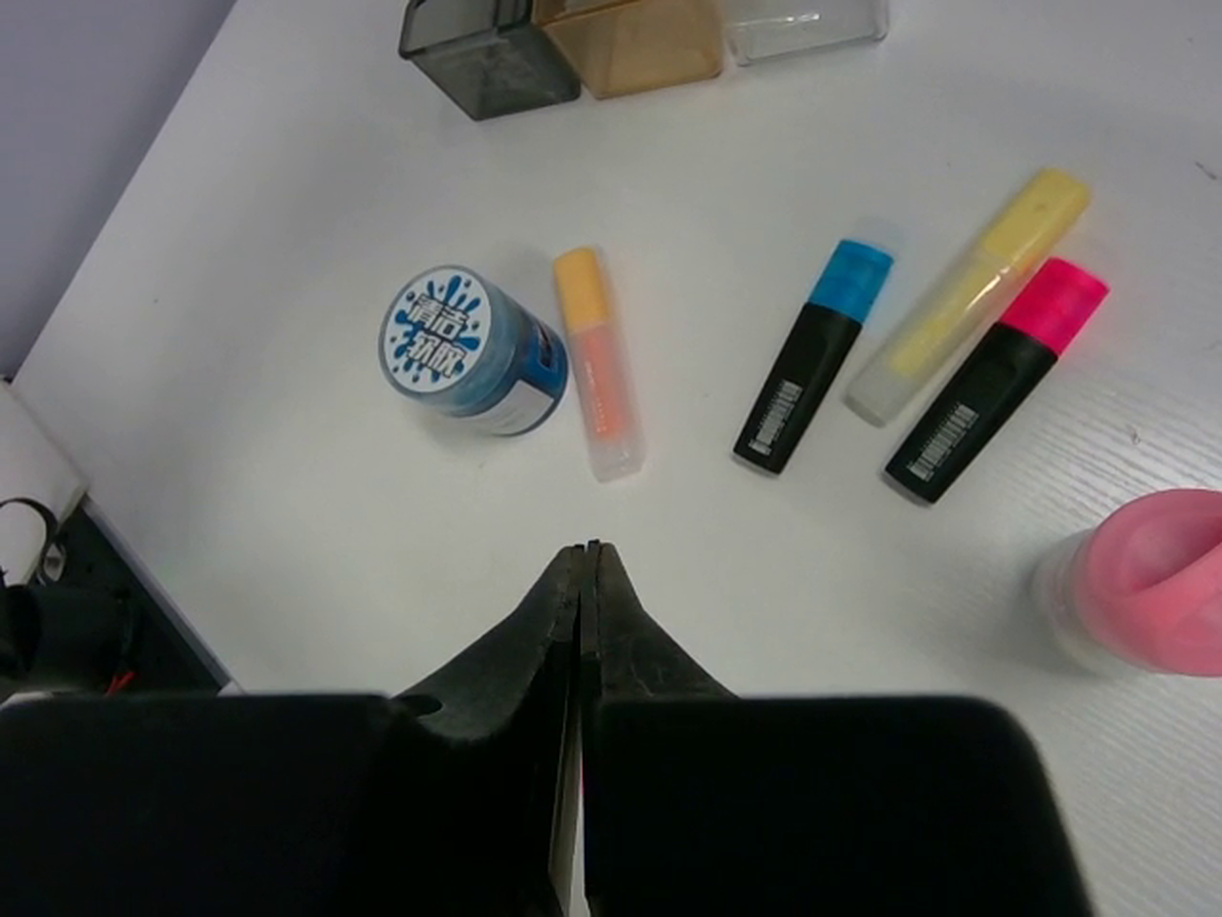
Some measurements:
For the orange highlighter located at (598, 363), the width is 1.0 inches.
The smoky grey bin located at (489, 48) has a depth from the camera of 15.0 inches.
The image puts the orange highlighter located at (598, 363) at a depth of 14.2 inches.
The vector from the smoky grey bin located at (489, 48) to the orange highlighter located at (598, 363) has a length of 6.8 inches.
